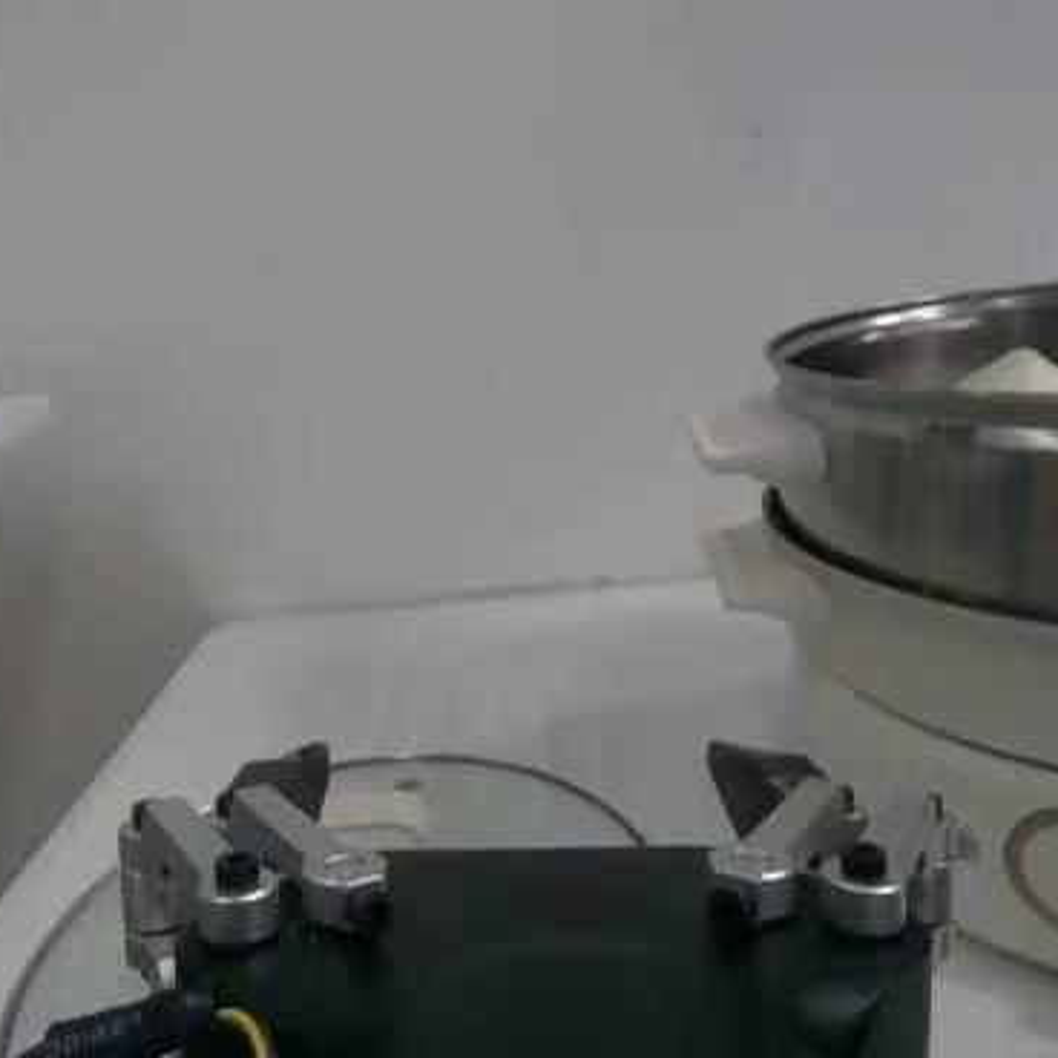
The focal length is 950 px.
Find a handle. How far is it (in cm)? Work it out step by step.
Position in the image: (754, 441)
Edges: (691, 439), (820, 439)
Apparent size = 820 - 691 = 129 px
True size ≈ 5.2 cm
Depth = focal length · true size / apparent size = 950 · 5.2 / 129 = 38.3 cm
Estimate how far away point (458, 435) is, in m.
0.722
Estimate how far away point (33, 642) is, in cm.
79.6
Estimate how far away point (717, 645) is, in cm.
63.4
